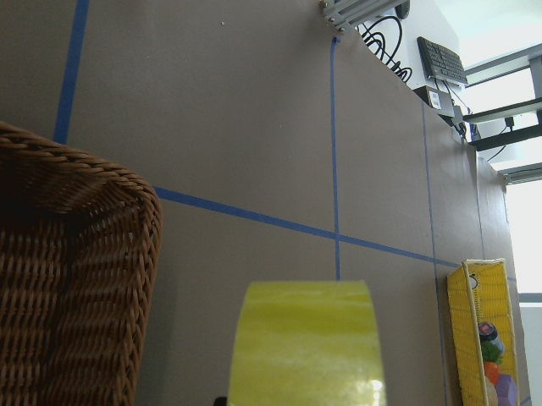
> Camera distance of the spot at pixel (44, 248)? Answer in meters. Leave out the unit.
0.292
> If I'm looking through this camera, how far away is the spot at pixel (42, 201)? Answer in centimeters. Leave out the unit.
28.7
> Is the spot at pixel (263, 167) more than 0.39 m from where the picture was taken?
yes
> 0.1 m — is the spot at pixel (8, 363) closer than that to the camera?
no
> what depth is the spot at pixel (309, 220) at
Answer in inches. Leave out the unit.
21.9
